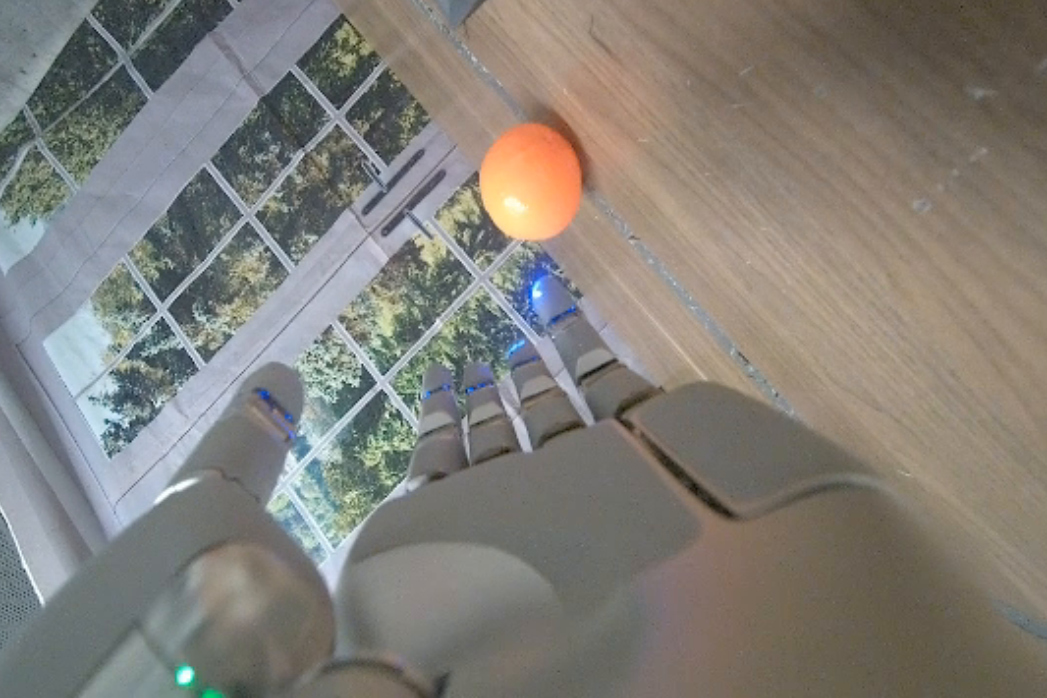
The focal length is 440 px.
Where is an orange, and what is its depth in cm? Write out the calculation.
Position in the image: (529, 179)
Edge pixels: (480, 181), (582, 181)
Size in the image = 582 − 480 = 102 px
Real size ≈ 7.1 cm
Distance = focal length × real size ÷ size in the image = 440 × 7.1 ÷ 102 = 30.6 cm
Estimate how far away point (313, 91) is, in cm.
68.0
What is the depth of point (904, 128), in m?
0.13
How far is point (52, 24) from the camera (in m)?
0.76
